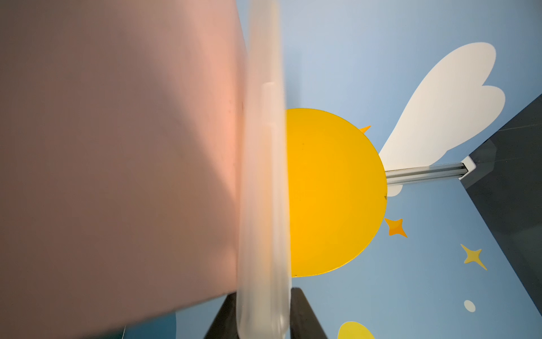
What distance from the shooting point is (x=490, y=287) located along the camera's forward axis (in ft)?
1.41

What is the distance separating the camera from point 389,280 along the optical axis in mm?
467

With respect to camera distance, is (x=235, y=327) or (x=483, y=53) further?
(x=483, y=53)

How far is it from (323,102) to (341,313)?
1.461 feet

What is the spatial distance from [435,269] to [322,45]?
1.774 feet

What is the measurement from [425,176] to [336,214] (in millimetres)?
507

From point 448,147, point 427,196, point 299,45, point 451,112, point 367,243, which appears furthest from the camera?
point 427,196

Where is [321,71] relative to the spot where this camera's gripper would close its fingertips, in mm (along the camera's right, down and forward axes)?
(83, -213, 196)

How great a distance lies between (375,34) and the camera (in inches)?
9.94

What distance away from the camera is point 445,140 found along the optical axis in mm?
439

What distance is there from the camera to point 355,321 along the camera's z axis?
0.44 meters

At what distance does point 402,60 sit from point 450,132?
24.9cm

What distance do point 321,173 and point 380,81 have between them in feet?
0.69

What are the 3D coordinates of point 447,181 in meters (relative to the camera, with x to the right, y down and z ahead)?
(0.520, -0.008, 0.546)

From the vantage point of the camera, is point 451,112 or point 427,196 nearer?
point 451,112

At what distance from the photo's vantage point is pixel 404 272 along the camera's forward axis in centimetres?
46.9

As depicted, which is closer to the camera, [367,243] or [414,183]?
[367,243]

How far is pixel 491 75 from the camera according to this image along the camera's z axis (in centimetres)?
30.7

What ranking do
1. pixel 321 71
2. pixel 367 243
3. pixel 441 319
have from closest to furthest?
pixel 367 243, pixel 321 71, pixel 441 319

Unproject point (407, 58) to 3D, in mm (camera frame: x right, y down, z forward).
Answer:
(207, -174, 279)

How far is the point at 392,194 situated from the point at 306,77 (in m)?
0.44

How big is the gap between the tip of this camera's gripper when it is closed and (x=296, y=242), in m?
0.11

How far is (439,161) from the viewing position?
0.52m

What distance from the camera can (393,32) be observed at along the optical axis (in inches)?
9.91

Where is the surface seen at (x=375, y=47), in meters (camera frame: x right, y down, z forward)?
(0.151, -0.180, 0.265)

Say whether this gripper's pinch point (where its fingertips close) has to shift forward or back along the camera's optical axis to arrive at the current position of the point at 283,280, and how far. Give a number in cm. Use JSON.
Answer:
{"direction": "back", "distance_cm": 1.7}

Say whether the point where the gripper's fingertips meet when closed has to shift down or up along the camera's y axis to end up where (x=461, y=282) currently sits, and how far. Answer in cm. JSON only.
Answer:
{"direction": "down", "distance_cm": 16.4}
